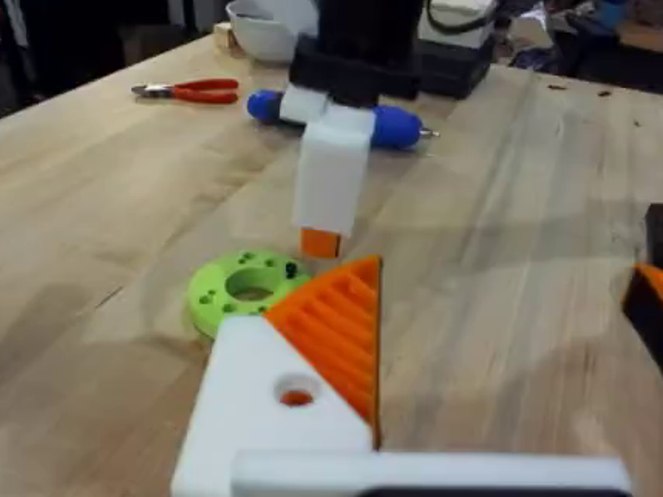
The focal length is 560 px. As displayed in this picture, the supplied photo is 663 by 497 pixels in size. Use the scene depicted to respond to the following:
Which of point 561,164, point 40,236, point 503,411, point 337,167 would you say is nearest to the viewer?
point 337,167

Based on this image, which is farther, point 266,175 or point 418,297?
point 266,175

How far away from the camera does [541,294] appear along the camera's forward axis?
0.441 m

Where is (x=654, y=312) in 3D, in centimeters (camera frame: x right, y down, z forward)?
(10.2, 2.0, 17.1)

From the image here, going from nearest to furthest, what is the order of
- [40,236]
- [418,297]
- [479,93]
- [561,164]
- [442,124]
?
[418,297], [40,236], [561,164], [442,124], [479,93]

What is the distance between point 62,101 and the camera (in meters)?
0.717

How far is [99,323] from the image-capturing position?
15.81 inches

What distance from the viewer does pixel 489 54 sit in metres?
0.834

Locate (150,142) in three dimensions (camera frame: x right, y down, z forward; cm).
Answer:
(-19.7, -11.6, 63.2)

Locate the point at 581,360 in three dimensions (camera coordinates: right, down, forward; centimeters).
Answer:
(17.6, 7.9, 38.4)

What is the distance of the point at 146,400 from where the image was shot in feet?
1.141

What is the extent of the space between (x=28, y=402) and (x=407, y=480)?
1.039 feet

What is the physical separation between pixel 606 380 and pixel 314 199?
232 mm

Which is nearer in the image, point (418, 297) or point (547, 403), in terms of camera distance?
point (547, 403)

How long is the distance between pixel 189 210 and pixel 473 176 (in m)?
0.294

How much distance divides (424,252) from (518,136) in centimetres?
29.3

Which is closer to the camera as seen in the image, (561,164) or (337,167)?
(337,167)

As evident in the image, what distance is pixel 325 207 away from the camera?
0.336 m

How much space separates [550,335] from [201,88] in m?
0.553

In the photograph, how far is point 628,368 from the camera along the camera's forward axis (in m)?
0.380

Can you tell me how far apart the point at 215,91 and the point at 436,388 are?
1.771 ft

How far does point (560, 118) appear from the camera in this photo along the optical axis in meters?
0.742

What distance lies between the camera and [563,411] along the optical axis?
348 mm
